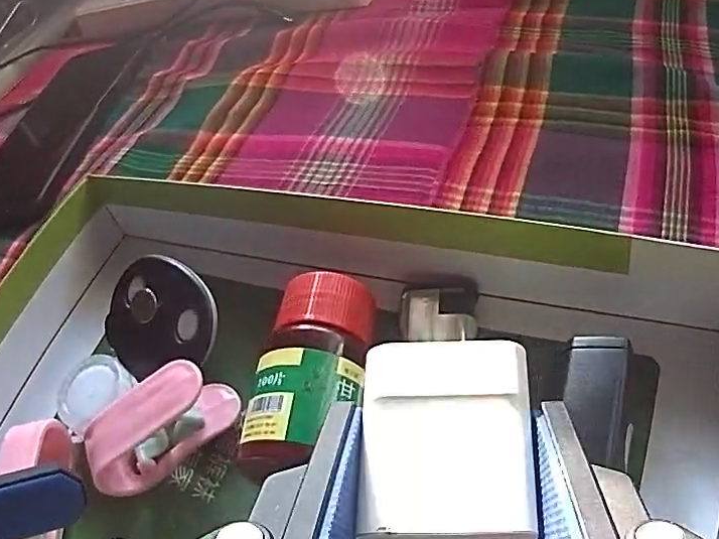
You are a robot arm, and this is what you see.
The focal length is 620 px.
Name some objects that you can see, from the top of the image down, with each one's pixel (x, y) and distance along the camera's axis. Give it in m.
1. black round object: [161, 312]; 0.180 m
2. brown bottle: [312, 360]; 0.149 m
3. pink clip: [134, 444]; 0.148 m

